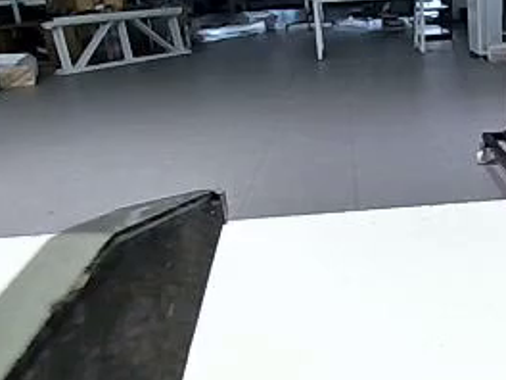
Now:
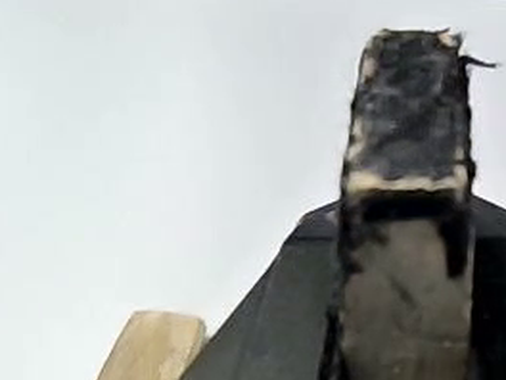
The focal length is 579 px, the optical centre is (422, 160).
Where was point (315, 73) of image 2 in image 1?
[245, 313]
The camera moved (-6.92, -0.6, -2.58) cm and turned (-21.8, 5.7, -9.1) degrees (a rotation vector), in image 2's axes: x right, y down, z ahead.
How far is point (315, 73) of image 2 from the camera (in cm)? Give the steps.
Same point in image 1: (245, 313)
Lens distortion: small
With the camera's turn undone = (245, 313) rotated by (21.8, -5.7, 9.1) degrees = (178, 56)
Shift in x = 178 - 315 = -137 px
Pixels from centre = 178 - 422 = -244 px
Depth = (focal length * move right - pixels from centre * move ahead) / shift = (579 * (-6.92) - (-244) * (-2.58)) / (-137) = (-4006.68 - 629.52) / (-137) = -4636.2 / (-137) = 33.8 cm
